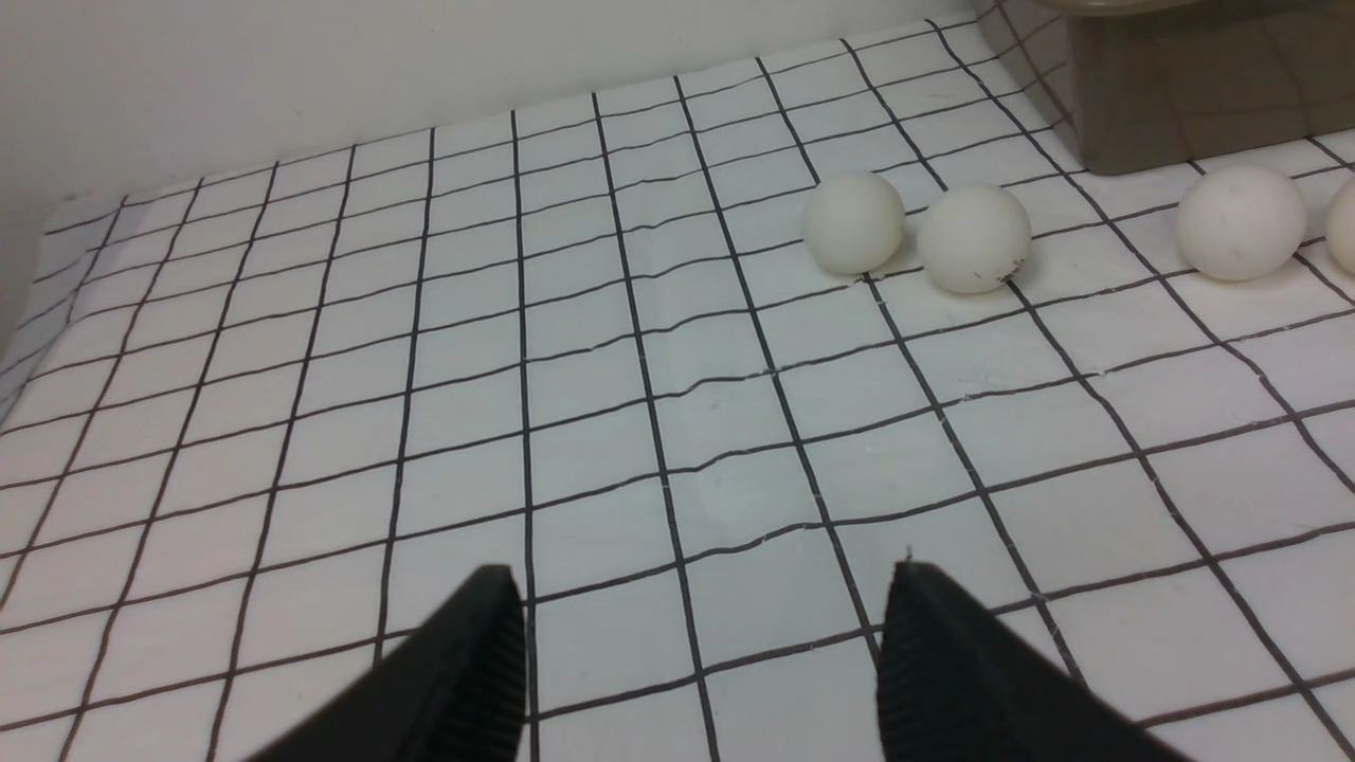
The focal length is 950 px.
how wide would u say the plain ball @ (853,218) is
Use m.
0.041
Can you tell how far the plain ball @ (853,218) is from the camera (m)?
0.372
